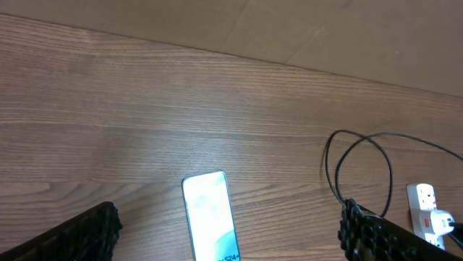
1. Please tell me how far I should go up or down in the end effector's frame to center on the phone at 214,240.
Down: 26.1 centimetres
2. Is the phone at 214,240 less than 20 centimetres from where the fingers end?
No
